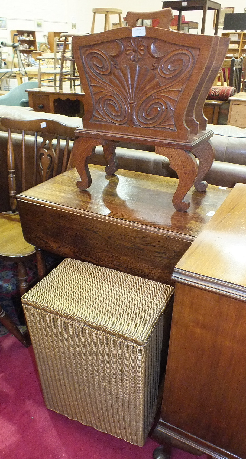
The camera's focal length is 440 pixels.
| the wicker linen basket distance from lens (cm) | 153 |
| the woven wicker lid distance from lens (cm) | 157 |
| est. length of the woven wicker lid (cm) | 48 |
